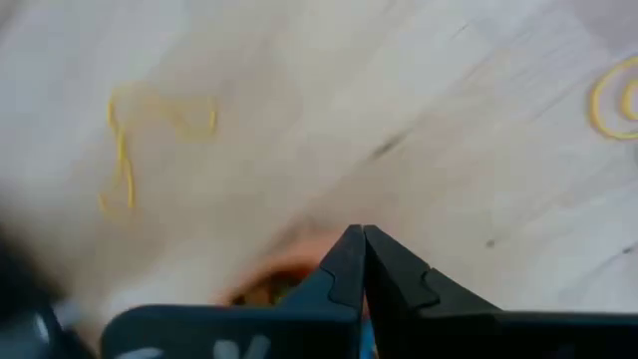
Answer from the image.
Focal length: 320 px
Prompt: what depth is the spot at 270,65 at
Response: roughly 8.1 inches

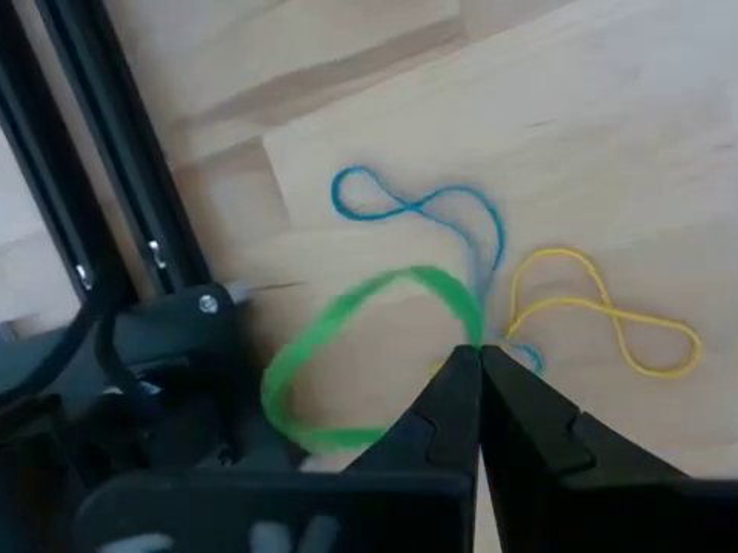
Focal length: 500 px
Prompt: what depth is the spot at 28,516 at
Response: roughly 6.1 inches

